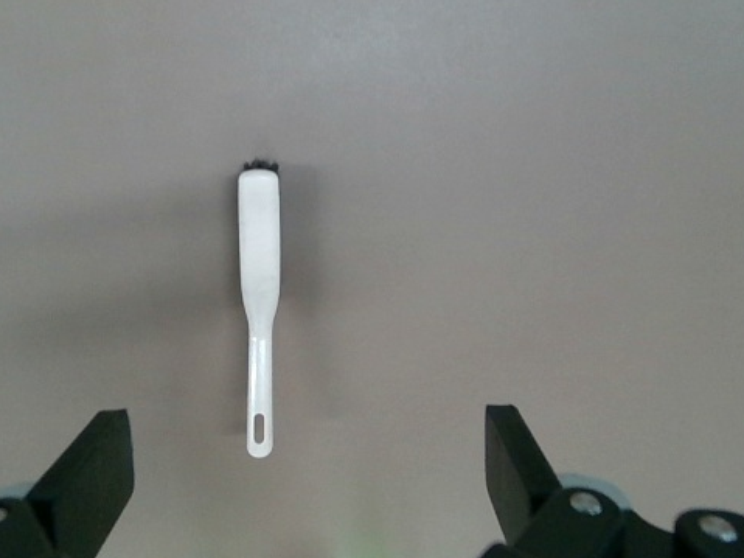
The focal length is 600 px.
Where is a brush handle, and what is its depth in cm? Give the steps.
Pixel: (260, 344)
Opposite edges: (260, 336), (260, 456)
Apparent size = 456 − 336 = 120 px
True size ≈ 12.8 cm
Depth = focal length × true size ÷ apparent size = 600 × 12.8 ÷ 120 = 64.0 cm
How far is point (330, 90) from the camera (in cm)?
60.2
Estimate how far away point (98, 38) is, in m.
0.577
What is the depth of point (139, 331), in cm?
63.5
